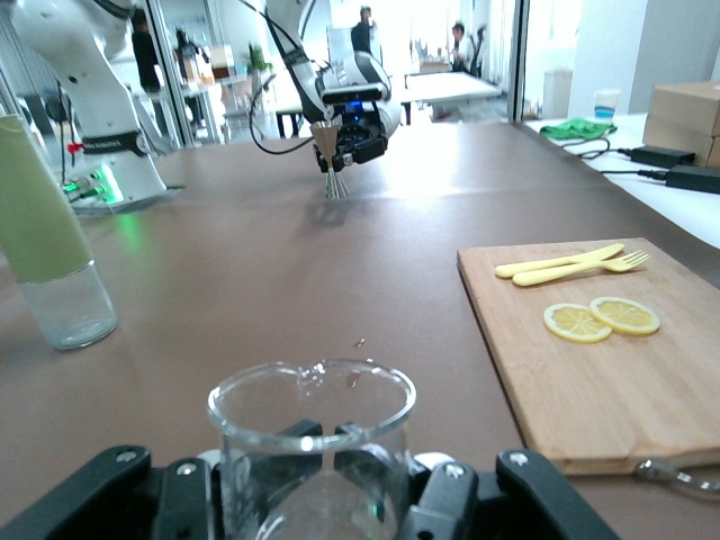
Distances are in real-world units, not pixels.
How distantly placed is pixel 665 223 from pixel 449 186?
377mm

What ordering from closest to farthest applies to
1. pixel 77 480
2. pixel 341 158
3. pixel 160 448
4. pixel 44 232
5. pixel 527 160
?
pixel 77 480
pixel 160 448
pixel 44 232
pixel 341 158
pixel 527 160

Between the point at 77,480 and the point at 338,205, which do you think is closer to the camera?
the point at 77,480

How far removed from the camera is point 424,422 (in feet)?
1.099

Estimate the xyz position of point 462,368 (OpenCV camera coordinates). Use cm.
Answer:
(8.9, 8.6, 38.6)

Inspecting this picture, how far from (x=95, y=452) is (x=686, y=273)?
58.8 cm

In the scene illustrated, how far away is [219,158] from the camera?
134.1 centimetres

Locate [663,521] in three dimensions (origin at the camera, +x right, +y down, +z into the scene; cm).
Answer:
(17.5, 14.6, 25.2)

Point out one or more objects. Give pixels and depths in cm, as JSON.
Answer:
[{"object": "tumbler", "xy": [313, 447], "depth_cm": 11.4}, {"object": "jigger", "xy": [329, 144], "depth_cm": 76.5}]

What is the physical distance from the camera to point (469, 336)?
0.426 metres

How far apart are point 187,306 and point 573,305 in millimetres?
432

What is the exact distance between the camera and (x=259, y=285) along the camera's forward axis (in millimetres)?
562

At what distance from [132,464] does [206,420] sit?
0.910ft

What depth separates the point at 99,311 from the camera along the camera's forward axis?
0.476 metres

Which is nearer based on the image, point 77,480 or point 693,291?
point 77,480

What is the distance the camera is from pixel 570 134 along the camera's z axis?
3.898ft

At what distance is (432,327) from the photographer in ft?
1.458

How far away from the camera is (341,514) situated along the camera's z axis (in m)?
0.097
